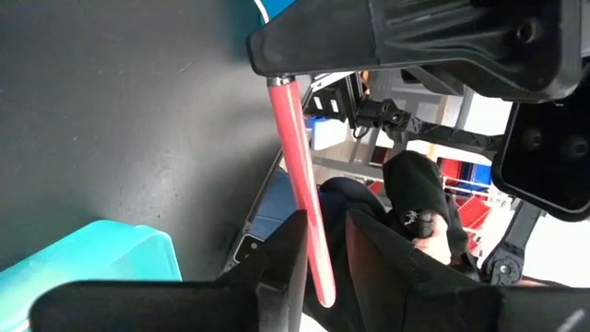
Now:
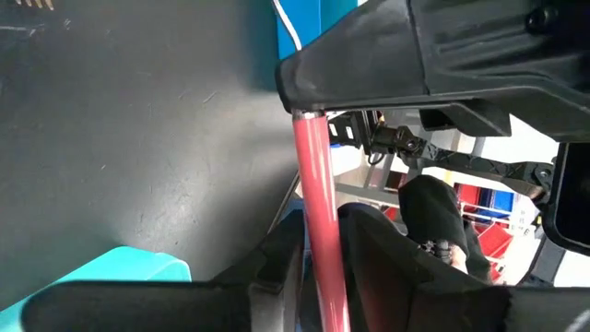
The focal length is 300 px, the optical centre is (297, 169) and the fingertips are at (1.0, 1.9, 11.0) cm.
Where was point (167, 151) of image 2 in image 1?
[144, 122]
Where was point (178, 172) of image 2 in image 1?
[157, 144]
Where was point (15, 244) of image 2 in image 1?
out of view
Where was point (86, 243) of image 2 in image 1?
[64, 216]
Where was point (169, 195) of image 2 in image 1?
[148, 167]
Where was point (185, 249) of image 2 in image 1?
[168, 222]
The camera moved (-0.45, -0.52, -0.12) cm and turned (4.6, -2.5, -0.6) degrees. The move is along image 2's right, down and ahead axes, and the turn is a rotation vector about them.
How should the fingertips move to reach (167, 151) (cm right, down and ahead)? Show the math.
Same point in image 1: (144, 122)
Lens distortion: small
With the camera's turn undone = (144, 122) rotated by (-4.6, 2.5, 0.6) degrees = (162, 146)
Disparity in x = 162 - 167 = -5 px, too small to triangulate
Estimated depth ~ 27.9 cm
Right of the camera = (x - centre x) * depth / focal length = (167 - 297) * 27.9 / 300 = -12.1 cm
Down from the camera = (y - centre y) * depth / focal length = (151 - 169) * 27.9 / 300 = -1.7 cm
From the fingertips = (right, down, depth) - fingertips = (-12.1, -1.7, 27.9) - (1.0, 1.9, 11.0) = (-13.1, -3.6, 16.9) cm
Is that point where the fingertips would close? no
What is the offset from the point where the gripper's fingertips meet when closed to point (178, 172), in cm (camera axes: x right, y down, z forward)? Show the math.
Same point in image 1: (157, 144)
Lens distortion: small
With the camera's turn undone = (157, 144) rotated by (-4.6, 2.5, 0.6) degrees = (173, 167)
Disparity in x = 173 - 178 = -5 px, too small to triangulate
Estimated depth ~ 29.6 cm
Right of the camera ~ -11.9 cm
Down from the camera ~ 0.4 cm
From the fingertips = (right, down, depth) - fingertips = (-11.9, 0.4, 29.6) - (1.0, 1.9, 11.0) = (-12.9, -1.5, 18.6) cm
Is that point where the fingertips would close? no
